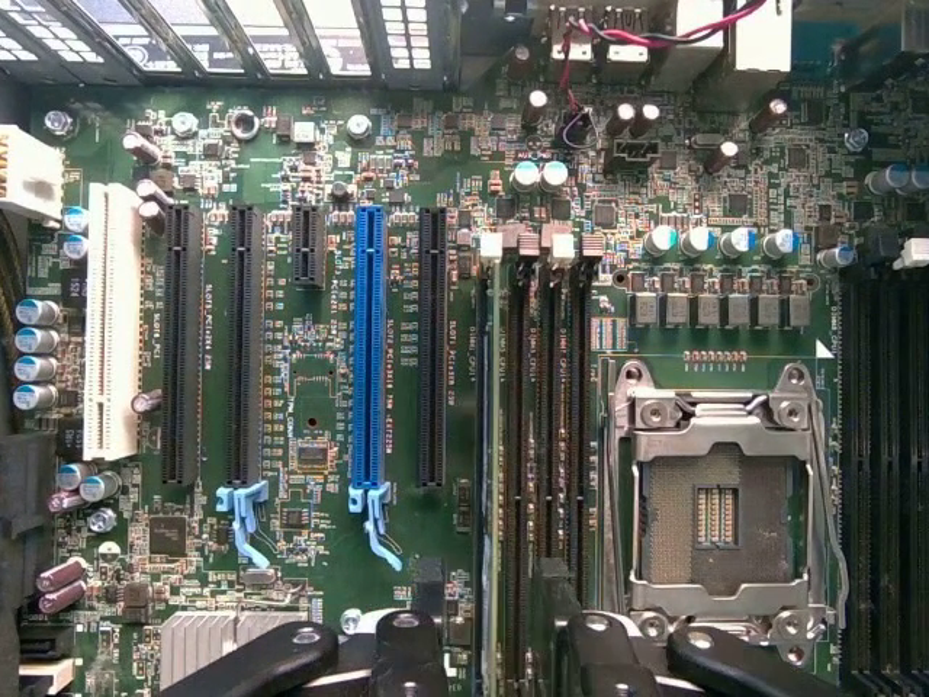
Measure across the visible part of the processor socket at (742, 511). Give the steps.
Actual span ~ 7.4 cm
Edges: (613, 511), (833, 511)
Span in the image = 833 - 613 = 220 px
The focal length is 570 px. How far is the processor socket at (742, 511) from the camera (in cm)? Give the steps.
Distance = focal length * actual span / span in the image = 570 * 7.4 / 220 = 19.2 cm
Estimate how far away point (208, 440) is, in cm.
19.0
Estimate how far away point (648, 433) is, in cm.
18.7
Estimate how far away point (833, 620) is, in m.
0.192
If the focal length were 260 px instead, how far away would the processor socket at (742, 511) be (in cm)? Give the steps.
Distance = focal length * actual span / span in the image = 260 * 7.4 / 220 = 8.7 cm
